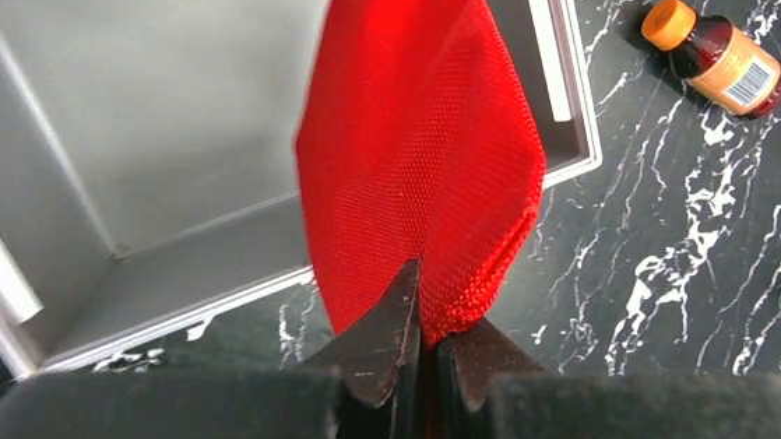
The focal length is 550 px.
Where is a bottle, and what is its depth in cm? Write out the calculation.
Position in the image: (713, 56)
Edges: (653, 9), (775, 105)
Size in pixels = sqrt((775 - 653)**2 + (105 - 9)**2) = 155 px
True size ~ 10.2 cm
Depth = focal length * true size / size in pixels = 550 * 10.2 / 155 = 36.2 cm
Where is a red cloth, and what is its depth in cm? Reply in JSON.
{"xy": [421, 151], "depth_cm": 14.1}
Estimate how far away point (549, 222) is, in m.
0.383
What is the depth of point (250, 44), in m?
0.300
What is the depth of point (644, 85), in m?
0.373
